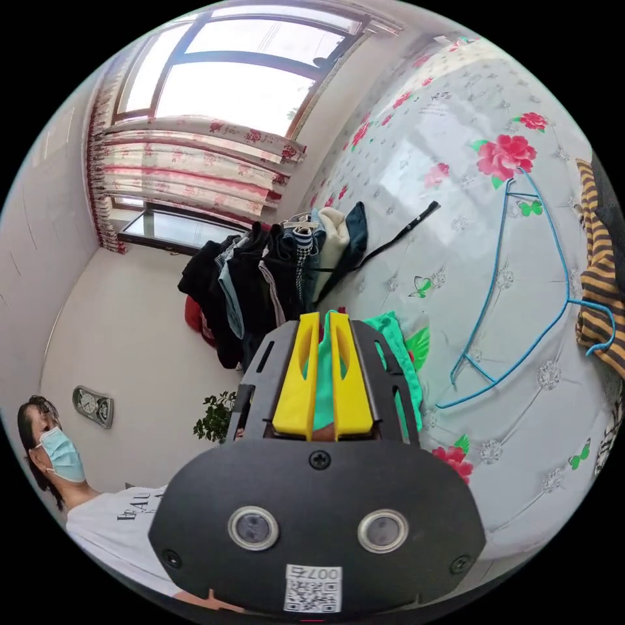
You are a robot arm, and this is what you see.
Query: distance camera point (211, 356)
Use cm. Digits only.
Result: 156.6
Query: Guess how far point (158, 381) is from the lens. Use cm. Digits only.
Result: 117.3
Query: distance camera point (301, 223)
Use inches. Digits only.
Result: 19.5
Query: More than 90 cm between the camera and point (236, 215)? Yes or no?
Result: yes
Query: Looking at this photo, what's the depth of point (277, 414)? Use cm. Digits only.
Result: 6.2
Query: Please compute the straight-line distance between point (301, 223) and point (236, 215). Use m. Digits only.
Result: 1.317
